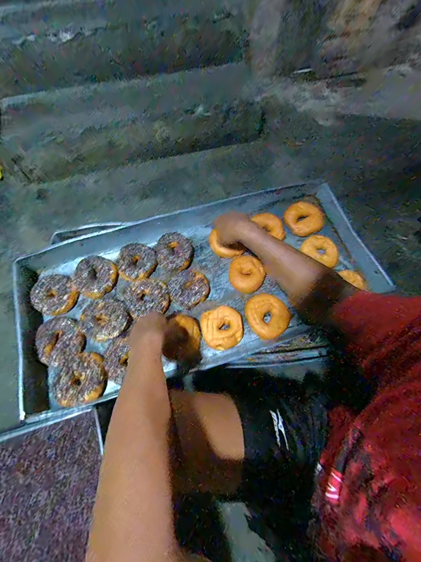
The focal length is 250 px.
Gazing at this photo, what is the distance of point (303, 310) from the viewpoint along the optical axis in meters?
0.530

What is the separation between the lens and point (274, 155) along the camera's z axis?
24.03 inches

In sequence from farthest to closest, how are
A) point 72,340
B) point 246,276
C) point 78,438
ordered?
point 246,276, point 72,340, point 78,438

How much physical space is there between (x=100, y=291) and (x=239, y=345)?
0.353 metres

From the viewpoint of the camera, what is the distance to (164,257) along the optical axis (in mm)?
639

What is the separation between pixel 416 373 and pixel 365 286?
0.851 ft

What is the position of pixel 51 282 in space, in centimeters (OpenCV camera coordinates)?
(-38.4, 0.4, 60.9)

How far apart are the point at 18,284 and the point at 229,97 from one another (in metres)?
0.622

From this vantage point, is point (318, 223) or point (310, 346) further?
point (318, 223)

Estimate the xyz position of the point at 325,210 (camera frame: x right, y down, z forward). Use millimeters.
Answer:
(322, -197, 704)

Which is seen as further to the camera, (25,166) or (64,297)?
(25,166)

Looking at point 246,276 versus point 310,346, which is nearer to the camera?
point 310,346

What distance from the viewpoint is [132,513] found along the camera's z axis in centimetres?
19.6

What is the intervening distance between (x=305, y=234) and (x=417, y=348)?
404mm

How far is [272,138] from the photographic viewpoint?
577mm

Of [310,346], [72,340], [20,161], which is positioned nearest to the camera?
[310,346]

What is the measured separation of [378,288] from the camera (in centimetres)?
60.3

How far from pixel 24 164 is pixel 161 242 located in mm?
840

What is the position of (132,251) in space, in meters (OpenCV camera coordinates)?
(-0.195, -0.074, 0.631)

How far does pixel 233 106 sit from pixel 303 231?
366 millimetres

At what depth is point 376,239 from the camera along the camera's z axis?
59.7 centimetres

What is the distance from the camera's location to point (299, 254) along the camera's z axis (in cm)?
50.5

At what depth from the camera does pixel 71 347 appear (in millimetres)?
552
